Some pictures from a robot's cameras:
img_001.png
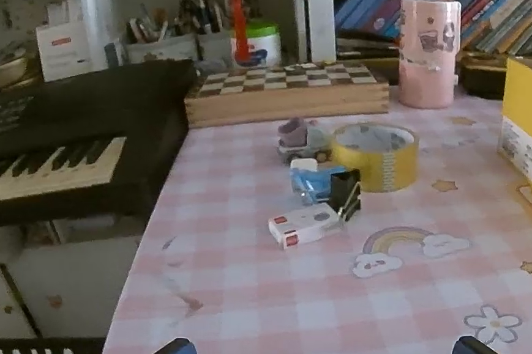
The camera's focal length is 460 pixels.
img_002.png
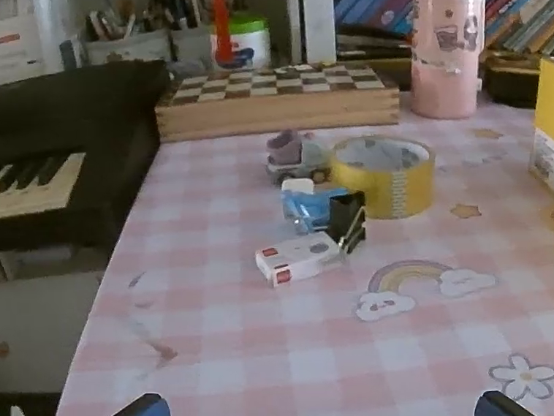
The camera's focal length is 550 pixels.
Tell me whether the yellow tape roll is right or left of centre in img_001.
Right.
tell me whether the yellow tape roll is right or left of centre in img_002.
Right.
